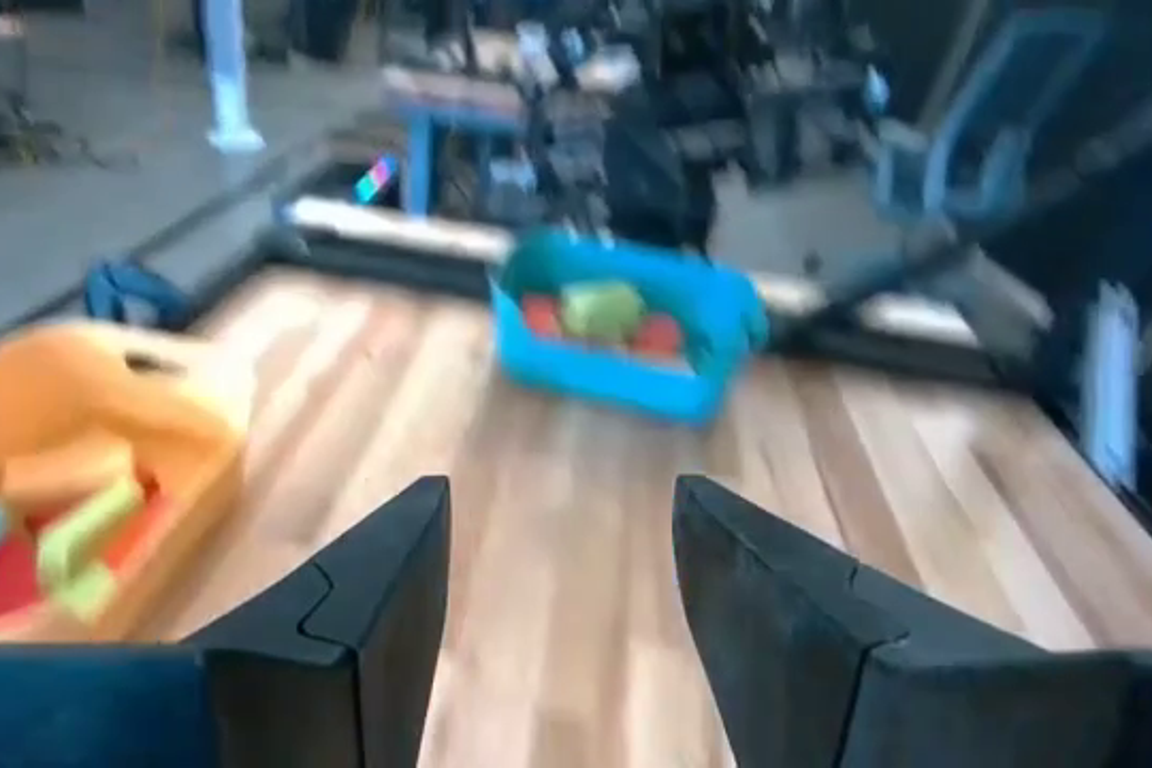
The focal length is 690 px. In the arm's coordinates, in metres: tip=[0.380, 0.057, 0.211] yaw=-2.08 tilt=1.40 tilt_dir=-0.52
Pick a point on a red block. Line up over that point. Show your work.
Red block: pixel (1, 589)
Where the gripper would land: below the picture
Gap right in the picture ~ -0.231 m
Gap up in the picture ~ 0.146 m
Picture right, in the arm's axes = (cos(yaw), sin(yaw)) = (cos(-2.08), sin(-2.08)) = (-0.487, -0.873)
Picture up, in the arm's axes = (-sin(yaw), cos(yaw)) = (0.873, -0.487)
Move = gap right * picture right + gap up * picture up = -0.231 * (-0.487, -0.873) + 0.146 * (0.873, -0.487) = (0.240, 0.131) m
Goal = tip + move = (0.380, 0.057) + (0.240, 0.131) = (0.620, 0.188) m
Length of the move = sqrt(0.240**2 + 0.131**2) = 0.273 m
Already lined up (within 0.02 m)? 0.273 >= 0.02, so no
